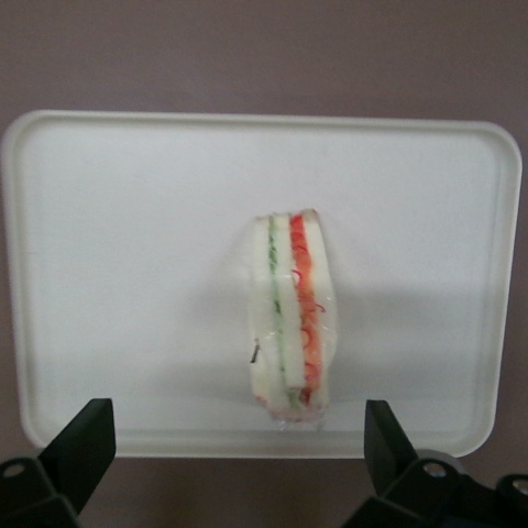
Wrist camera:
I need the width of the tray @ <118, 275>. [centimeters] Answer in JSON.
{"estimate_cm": 27.3}

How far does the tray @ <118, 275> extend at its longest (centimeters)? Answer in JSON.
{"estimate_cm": 39.5}

